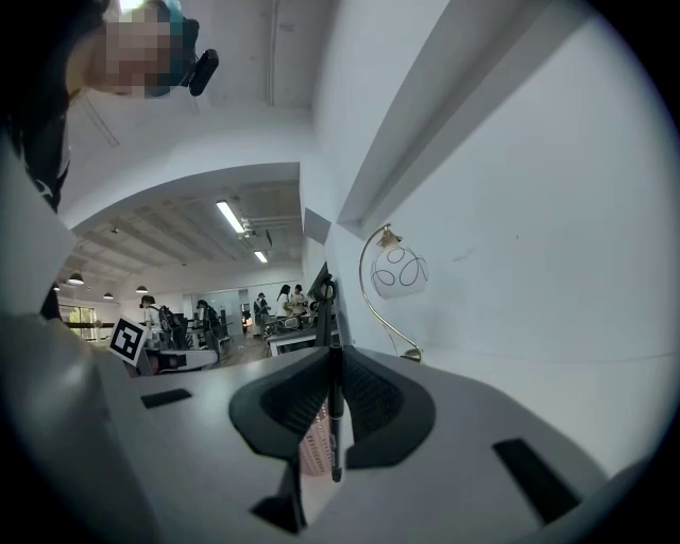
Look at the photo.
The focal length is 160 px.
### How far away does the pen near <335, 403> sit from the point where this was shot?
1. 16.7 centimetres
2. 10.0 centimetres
2

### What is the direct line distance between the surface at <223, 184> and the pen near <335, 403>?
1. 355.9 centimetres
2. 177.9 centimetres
2

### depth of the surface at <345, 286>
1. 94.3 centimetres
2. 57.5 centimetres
1

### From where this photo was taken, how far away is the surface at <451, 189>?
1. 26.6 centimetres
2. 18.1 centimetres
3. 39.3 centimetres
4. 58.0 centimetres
3

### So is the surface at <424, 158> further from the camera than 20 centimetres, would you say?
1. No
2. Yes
2

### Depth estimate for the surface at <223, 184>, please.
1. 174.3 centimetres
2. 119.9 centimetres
2

